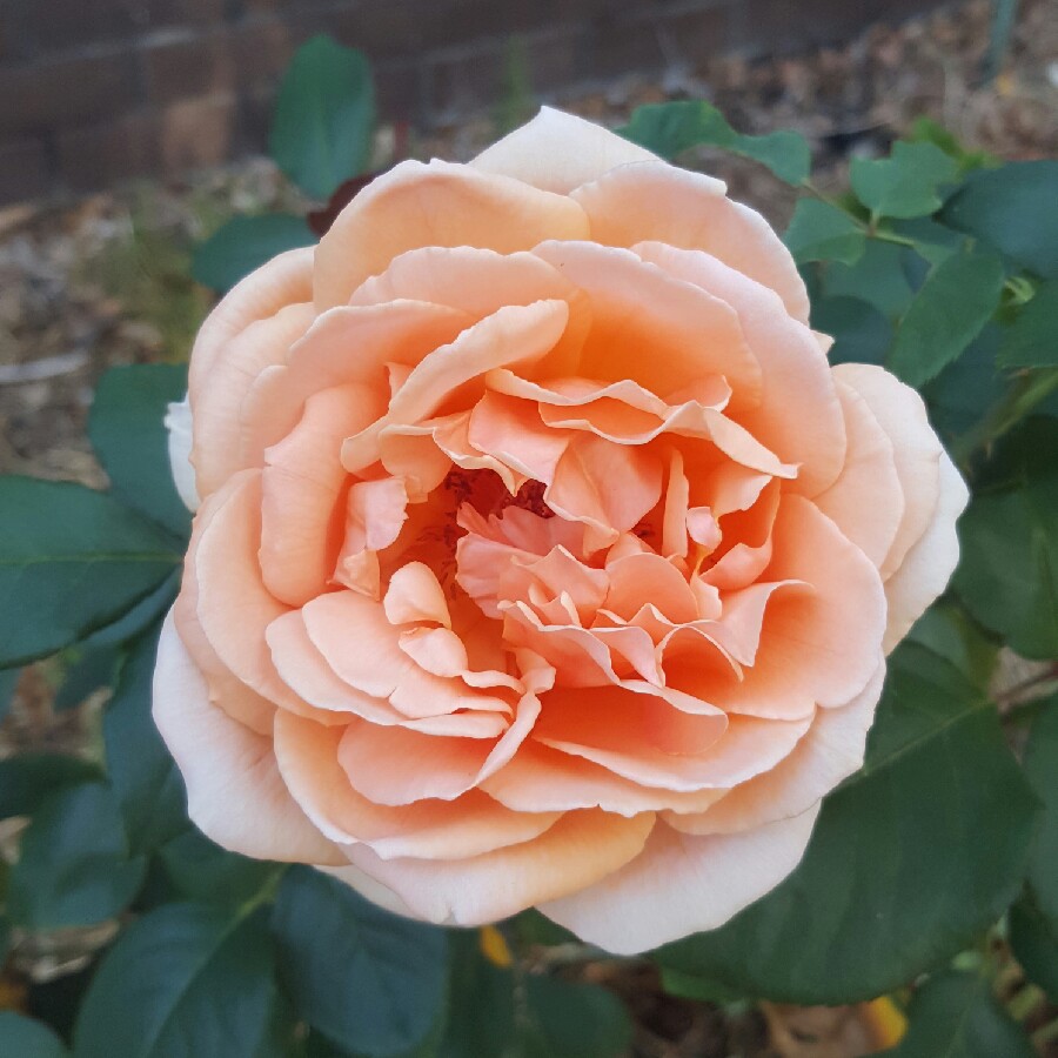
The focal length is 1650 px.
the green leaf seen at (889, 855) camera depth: 10.0 inches
